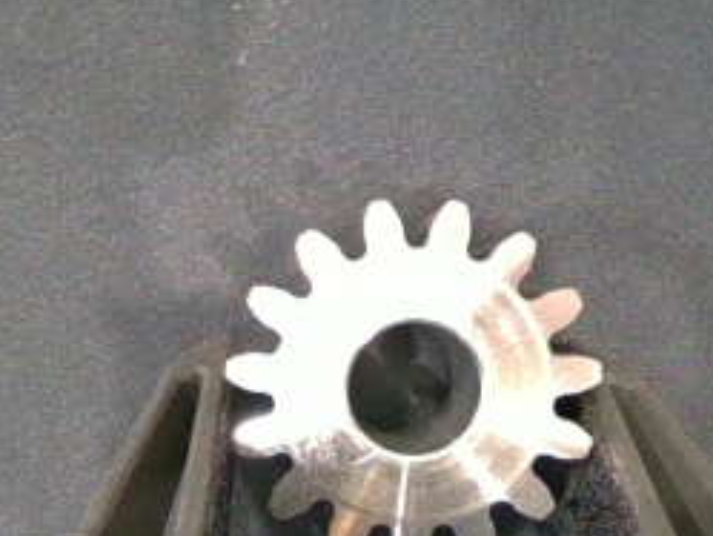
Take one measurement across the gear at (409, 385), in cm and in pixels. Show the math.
Real size ≈ 3.8 cm
Edges: (236, 436), (547, 346)
Size in the image = sqrt((547 - 236)^2 + (436 - 346)^2) = 324 px
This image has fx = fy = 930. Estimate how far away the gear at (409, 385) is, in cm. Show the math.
Depth = focal length * real size / size in the image = 930 * 3.8 / 324 = 10.9 cm
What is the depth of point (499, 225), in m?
0.129
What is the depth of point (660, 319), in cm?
13.1
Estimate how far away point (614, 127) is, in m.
0.129
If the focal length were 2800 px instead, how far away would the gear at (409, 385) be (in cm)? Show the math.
Depth = focal length * real size / size in the image = 2800 * 3.8 / 324 = 32.8 cm
